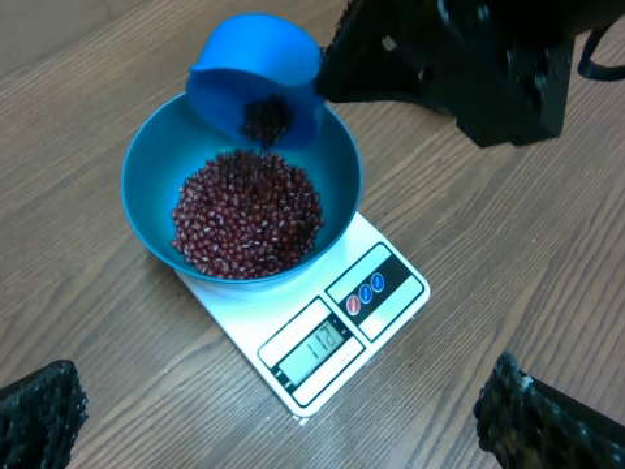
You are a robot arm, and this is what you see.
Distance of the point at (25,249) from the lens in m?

~0.362 m.

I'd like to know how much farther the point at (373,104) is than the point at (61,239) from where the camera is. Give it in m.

~0.092 m.

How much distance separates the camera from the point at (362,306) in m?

~0.344 m.

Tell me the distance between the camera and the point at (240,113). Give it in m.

~0.275 m.

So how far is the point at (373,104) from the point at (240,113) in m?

~0.226 m.

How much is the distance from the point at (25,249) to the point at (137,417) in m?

~0.183 m.

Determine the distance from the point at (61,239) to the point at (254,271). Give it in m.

~0.192 m.

